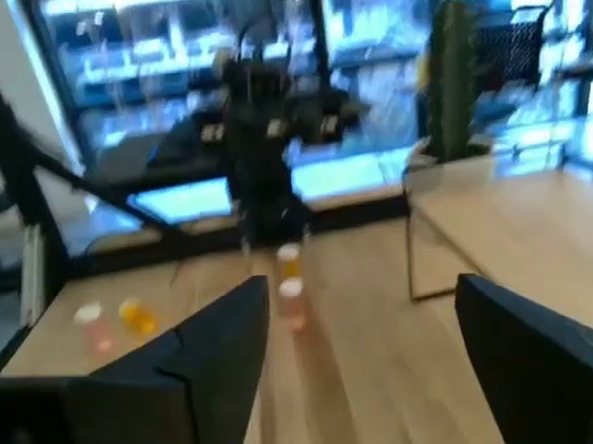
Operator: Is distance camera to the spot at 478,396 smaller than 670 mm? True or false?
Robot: true
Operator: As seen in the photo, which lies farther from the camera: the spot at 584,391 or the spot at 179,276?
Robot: the spot at 179,276
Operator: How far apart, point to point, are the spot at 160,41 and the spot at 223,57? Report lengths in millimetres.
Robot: 2268 mm
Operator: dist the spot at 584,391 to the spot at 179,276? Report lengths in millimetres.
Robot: 673 mm
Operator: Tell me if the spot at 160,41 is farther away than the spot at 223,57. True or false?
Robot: true
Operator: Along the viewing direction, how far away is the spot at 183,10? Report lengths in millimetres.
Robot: 2438 mm
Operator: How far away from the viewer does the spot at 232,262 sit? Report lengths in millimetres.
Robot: 704 mm
